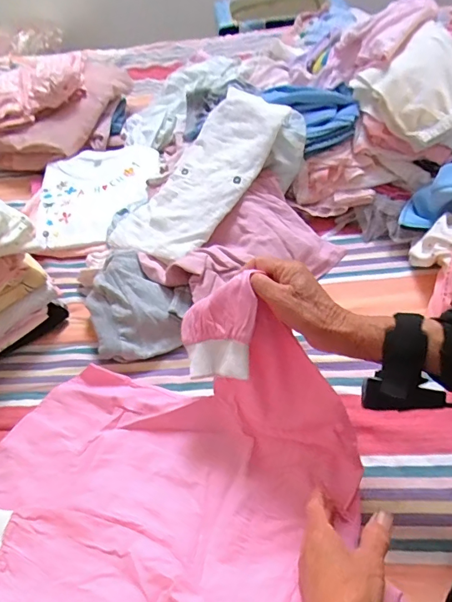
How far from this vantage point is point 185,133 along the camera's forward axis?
35.76 inches

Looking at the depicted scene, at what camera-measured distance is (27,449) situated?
54.2 cm

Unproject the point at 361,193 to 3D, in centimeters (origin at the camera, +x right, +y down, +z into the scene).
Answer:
(22.2, -17.7, 72.5)

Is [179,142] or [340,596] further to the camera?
[179,142]

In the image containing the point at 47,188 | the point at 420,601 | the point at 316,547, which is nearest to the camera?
the point at 316,547

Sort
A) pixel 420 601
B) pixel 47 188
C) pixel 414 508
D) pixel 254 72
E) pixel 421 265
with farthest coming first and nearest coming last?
pixel 254 72 > pixel 47 188 > pixel 421 265 > pixel 414 508 > pixel 420 601

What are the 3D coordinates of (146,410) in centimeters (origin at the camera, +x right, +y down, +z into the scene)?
(-9.7, 13.4, 54.0)

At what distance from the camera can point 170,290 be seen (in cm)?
63.6

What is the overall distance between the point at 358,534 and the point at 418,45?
697 millimetres

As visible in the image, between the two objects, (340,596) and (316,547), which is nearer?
(340,596)

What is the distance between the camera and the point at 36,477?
51.8 cm

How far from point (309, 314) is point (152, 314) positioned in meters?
0.265

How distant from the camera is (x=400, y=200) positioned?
2.324 feet

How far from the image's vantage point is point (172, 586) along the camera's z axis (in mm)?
417

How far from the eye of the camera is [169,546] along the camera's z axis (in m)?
0.452

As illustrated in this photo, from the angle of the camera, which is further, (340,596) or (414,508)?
(414,508)

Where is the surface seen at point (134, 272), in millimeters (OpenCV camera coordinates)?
(-134, -42, 644)

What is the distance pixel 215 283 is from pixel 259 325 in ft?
0.611

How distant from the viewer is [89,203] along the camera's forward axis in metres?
0.830

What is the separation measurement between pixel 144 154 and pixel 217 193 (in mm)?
284

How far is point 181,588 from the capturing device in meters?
0.416

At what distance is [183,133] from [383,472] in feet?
2.427

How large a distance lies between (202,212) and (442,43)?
0.459 meters
